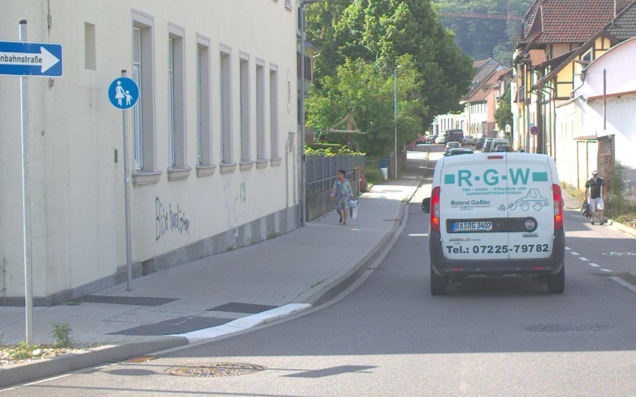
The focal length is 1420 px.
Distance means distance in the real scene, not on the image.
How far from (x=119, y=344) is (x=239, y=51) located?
16.2m

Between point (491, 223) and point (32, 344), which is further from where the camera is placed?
point (491, 223)

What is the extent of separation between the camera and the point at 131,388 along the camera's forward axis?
406 inches

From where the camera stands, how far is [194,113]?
2379 centimetres

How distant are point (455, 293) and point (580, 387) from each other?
8.36m

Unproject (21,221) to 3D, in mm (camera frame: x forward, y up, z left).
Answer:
(16087, -262, 3336)

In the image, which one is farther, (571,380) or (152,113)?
(152,113)

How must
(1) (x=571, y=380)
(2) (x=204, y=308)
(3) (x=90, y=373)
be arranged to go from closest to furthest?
(1) (x=571, y=380) < (3) (x=90, y=373) < (2) (x=204, y=308)

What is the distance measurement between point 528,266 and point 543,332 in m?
3.70

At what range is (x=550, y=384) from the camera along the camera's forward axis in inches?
397

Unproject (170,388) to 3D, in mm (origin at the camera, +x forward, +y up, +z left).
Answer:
(10255, -1359, 1063)

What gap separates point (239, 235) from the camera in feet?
90.8

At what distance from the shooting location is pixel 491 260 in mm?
17754

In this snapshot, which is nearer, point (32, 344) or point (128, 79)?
point (32, 344)

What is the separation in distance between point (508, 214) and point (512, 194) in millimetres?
249

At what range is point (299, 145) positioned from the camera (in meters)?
37.1

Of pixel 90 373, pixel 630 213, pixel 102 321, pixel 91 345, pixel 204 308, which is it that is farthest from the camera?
pixel 630 213

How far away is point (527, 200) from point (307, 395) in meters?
8.35

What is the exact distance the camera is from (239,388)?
33.4ft

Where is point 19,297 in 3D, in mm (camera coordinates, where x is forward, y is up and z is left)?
(16061, -1114, 3359)

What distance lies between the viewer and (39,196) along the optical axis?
1604 centimetres

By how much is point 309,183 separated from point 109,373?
27.9 metres

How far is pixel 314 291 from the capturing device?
18.3m
